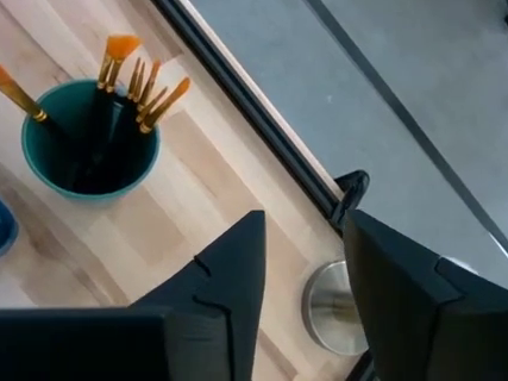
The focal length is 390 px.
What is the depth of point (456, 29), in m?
2.098
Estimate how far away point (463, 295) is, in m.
0.061
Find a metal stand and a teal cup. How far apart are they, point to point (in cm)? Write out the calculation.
Metal stand: pixel (330, 311), depth ≈ 41.1 cm
Teal cup: pixel (66, 101), depth ≈ 27.4 cm
Offset across the image ≈ 28.8 cm
Depth offset = 41.1 - 27.4 = 13.7 cm
Distance = sqrt(offset across the image^2 + depth offset^2) = sqrt(28.8^2 + 13.7^2) = 31.9 cm
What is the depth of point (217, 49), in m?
0.454
